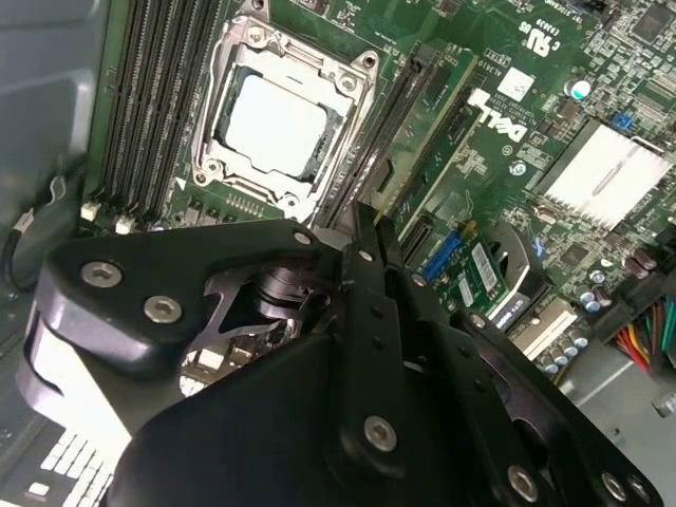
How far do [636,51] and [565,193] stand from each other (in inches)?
2.66

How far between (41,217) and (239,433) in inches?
8.47

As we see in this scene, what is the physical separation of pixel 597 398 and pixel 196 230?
0.264m

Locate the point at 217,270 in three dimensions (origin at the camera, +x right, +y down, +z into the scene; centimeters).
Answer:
(-2.6, 0.4, 9.1)

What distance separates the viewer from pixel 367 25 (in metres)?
0.188

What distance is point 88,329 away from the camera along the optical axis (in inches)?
2.68

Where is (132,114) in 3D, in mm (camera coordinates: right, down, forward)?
(-105, -70, 214)

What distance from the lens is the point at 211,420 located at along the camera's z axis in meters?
0.062

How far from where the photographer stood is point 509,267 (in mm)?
181

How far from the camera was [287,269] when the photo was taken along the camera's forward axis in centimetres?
11.3

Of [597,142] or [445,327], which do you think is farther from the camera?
[597,142]

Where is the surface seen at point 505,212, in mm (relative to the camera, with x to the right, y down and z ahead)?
(93, -21, 230)

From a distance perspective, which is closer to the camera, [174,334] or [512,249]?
[174,334]

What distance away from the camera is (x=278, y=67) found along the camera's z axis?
0.636ft

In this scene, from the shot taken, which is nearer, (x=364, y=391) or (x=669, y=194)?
(x=364, y=391)

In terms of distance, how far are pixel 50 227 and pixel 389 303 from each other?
0.215 m

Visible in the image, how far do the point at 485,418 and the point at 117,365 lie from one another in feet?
0.216

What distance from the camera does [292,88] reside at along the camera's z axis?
0.652 feet

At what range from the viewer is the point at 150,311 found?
72 mm

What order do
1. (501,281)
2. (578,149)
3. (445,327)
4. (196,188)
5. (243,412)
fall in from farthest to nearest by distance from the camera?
(196,188)
(578,149)
(501,281)
(445,327)
(243,412)

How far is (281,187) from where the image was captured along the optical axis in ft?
0.741

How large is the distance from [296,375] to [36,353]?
0.048 m

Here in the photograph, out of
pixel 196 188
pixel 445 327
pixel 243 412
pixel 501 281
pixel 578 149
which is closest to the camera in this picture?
pixel 243 412
